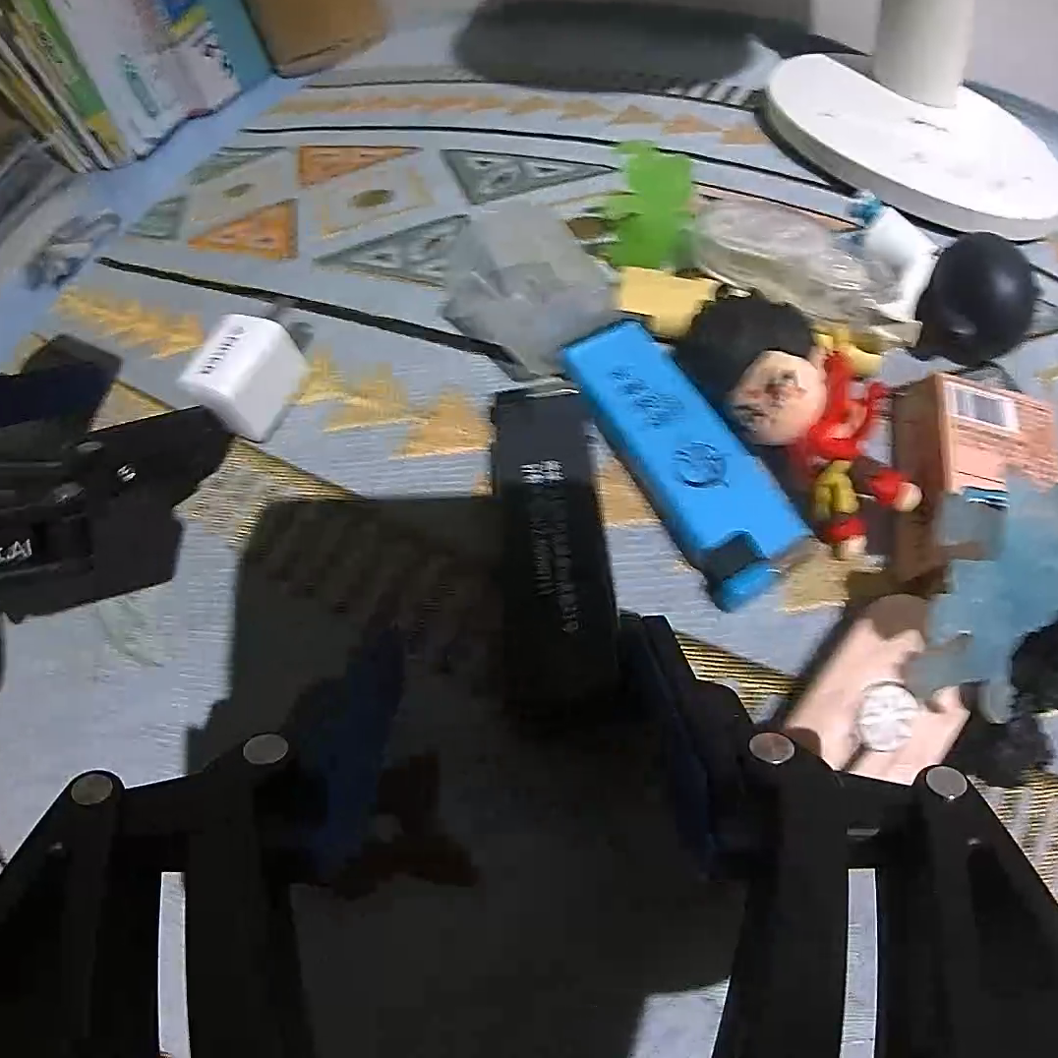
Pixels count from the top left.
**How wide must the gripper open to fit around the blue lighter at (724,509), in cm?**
Close to 2.5 cm.

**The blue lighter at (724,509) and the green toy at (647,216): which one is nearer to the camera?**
The nearer one is the blue lighter.

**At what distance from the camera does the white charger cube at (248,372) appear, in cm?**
It's roughly 15.9 cm from the lens.

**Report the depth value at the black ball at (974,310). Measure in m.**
That's 0.128 m.

